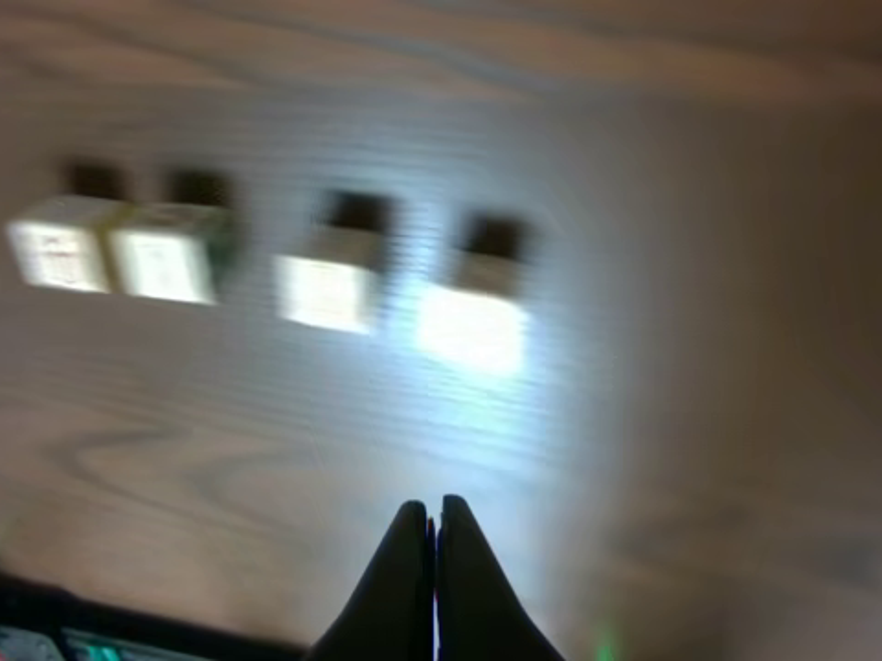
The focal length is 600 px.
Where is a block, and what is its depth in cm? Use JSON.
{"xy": [57, 232], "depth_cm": 23.0}
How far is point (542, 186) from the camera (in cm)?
21.3
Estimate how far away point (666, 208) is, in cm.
20.8
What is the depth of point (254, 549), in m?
0.372
